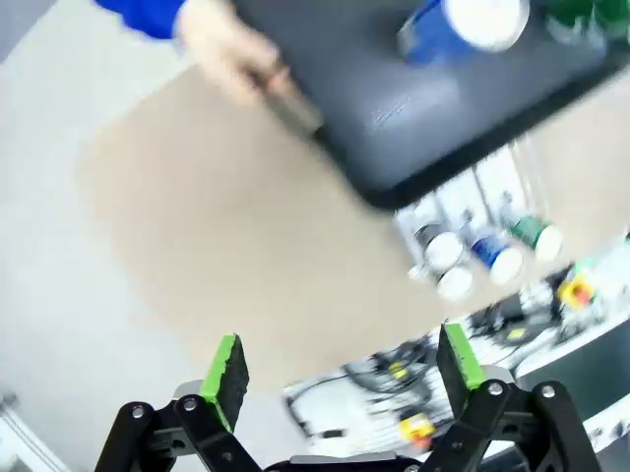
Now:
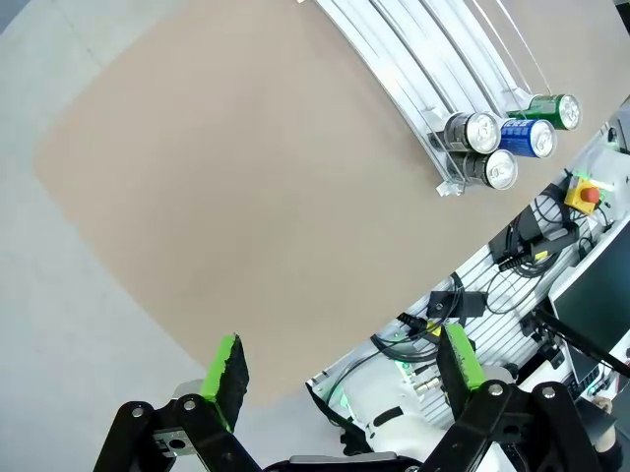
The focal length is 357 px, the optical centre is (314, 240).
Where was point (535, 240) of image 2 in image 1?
[515, 319]
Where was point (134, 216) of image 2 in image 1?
[151, 236]
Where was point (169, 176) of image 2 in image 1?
[183, 213]
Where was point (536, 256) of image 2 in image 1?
[512, 332]
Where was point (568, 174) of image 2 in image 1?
[571, 263]
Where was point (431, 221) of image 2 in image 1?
[399, 295]
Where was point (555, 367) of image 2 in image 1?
hidden
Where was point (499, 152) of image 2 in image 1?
[458, 269]
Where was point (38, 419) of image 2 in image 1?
[50, 342]
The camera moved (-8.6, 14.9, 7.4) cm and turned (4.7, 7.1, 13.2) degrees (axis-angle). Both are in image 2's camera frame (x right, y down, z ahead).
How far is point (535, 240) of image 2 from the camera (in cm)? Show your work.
Same point in image 1: (515, 319)
Lens distortion: too large to triangulate
Estimated depth: about 73.5 cm
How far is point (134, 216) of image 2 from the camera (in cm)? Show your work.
Same point in image 1: (151, 236)
Lens distortion: too large to triangulate
Estimated depth: about 47.4 cm
